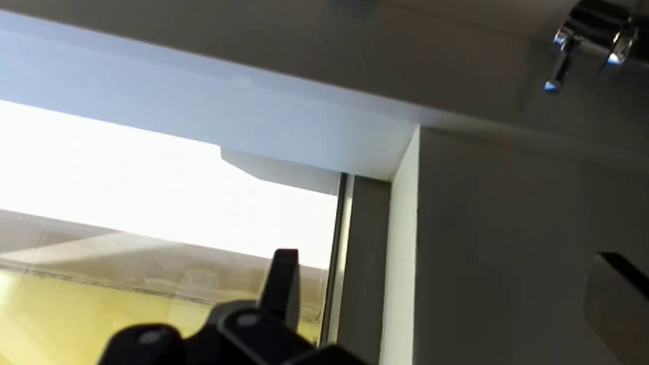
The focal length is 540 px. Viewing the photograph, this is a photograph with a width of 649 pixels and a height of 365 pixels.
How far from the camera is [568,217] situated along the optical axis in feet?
1.272

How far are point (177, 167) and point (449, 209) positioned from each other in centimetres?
30.3

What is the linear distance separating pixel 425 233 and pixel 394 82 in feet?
0.374

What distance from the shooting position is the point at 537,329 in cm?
33.6

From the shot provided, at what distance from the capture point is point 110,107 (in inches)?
17.00

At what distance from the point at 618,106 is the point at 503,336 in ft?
0.733

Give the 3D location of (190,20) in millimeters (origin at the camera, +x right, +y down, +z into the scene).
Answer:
(-94, -114, 390)

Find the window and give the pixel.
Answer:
(89,167)

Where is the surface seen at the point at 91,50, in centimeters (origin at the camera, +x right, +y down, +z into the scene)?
(-16.1, -9.1, 38.3)

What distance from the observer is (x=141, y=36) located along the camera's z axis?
0.373 m

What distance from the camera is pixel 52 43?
0.382 metres

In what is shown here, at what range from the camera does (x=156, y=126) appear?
444 mm

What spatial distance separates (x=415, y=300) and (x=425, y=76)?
17.0cm

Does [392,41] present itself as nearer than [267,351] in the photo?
No

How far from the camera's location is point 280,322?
4.50 inches

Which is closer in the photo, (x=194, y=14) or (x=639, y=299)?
(x=639, y=299)

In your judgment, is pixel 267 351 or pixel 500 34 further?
pixel 500 34

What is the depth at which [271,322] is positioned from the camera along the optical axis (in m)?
0.114
